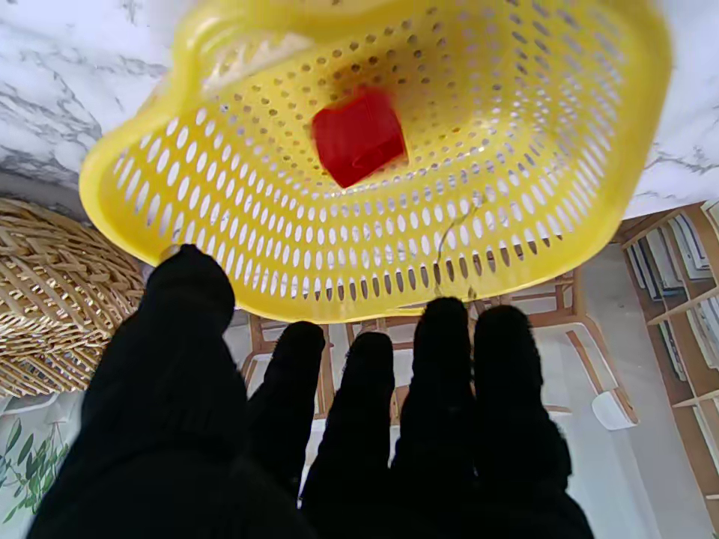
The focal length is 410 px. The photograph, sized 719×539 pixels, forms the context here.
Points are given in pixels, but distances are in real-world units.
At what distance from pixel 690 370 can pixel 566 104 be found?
1.980 ft

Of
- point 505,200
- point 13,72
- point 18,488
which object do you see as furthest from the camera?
point 18,488

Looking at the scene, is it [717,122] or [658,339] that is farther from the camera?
[658,339]

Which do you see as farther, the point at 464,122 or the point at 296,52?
the point at 464,122

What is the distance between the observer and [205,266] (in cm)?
8.4

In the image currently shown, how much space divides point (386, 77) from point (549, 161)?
0.249ft

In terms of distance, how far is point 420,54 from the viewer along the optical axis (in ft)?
0.52

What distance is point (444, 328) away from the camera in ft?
0.41

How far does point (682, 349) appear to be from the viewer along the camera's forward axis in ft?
1.92

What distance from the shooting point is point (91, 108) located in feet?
0.55

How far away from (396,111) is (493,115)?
42 mm

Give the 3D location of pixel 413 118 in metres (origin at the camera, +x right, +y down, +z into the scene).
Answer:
(0.024, -0.066, 0.185)

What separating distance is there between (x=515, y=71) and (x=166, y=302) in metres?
0.15

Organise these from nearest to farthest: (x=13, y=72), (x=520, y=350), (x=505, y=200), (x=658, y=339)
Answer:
(x=520, y=350)
(x=13, y=72)
(x=505, y=200)
(x=658, y=339)

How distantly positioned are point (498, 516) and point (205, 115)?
0.16 m

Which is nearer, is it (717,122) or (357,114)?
(357,114)

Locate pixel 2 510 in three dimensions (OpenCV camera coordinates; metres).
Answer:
(-0.658, 0.444, 0.685)

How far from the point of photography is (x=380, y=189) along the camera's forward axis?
22.4cm

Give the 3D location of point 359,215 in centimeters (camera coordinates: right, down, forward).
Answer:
(0.0, -3.0, 22.8)

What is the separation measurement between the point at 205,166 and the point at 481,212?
132 mm

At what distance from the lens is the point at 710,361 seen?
1.872 feet

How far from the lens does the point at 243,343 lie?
27.60 inches

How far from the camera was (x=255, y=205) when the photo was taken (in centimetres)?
19.8
